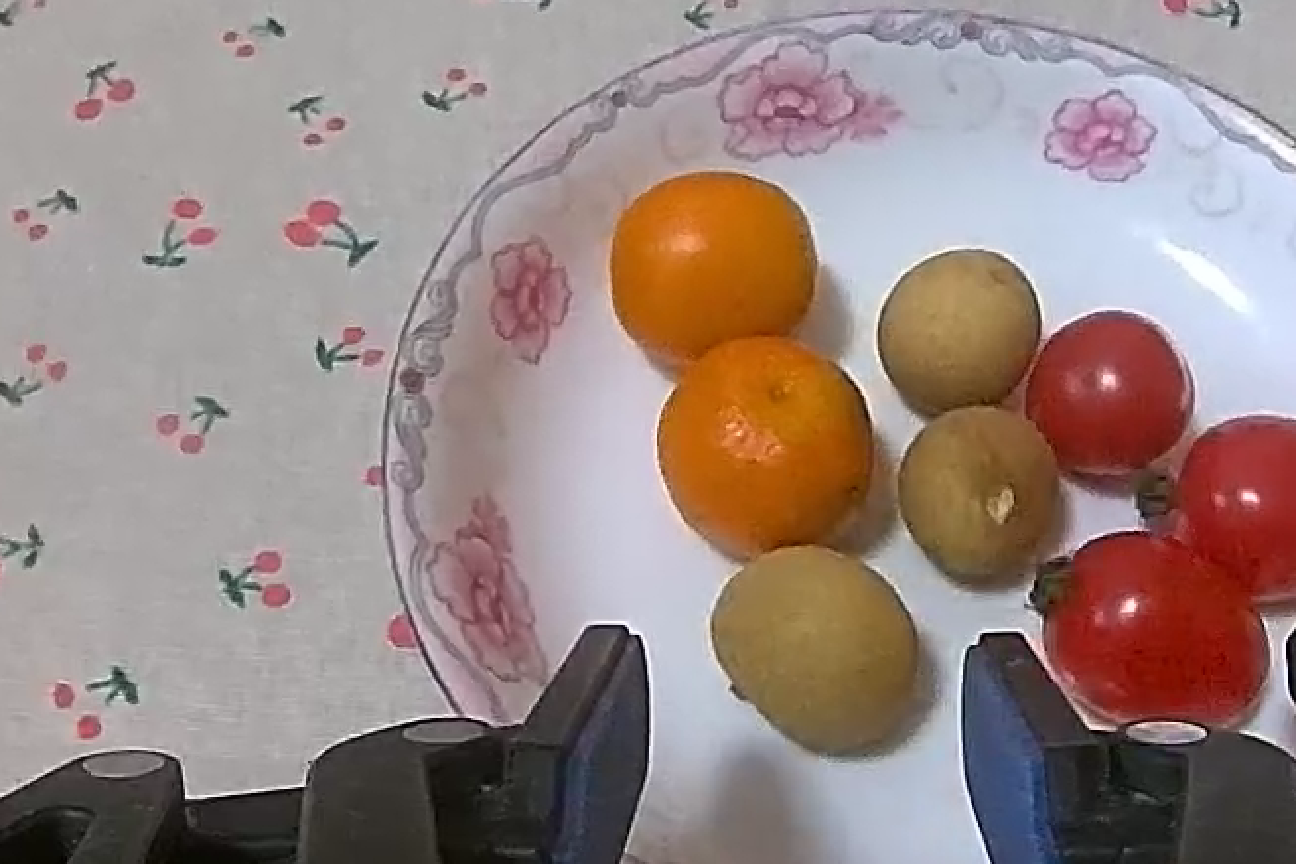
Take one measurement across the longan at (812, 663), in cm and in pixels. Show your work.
Actual span ≈ 2.7 cm
Edges: (762, 719), (886, 581)
Span in pixels = √((886 - 762)² + (719 - 581)²) = 186 px
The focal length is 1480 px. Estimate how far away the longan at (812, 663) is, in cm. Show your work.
Distance = focal length × actual span / span in pixels = 1480 × 2.7 / 186 = 21.5 cm
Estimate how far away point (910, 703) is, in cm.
22.5
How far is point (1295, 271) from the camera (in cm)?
26.8
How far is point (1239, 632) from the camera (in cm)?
21.6
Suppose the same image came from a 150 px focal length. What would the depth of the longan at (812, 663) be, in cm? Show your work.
Distance = focal length × actual span / span in pixels = 150 × 2.7 / 186 = 2.2 cm
